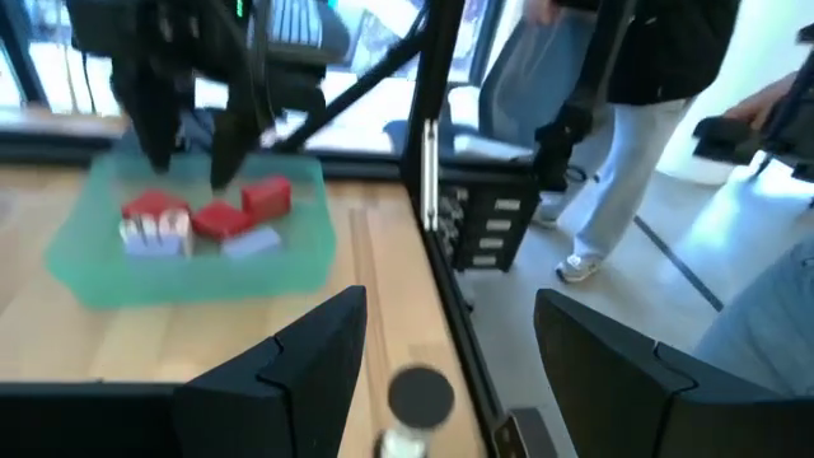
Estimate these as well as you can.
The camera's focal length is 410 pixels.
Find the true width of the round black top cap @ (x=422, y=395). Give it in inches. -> ~1.7 inches
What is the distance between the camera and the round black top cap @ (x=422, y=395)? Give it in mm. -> ~280 millimeters
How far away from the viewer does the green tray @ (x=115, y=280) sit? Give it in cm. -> ~37.5 centimeters
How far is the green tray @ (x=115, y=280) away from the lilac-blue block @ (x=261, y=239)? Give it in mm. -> ~136 millimeters
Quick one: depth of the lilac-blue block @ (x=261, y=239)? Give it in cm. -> ~44.8 centimeters
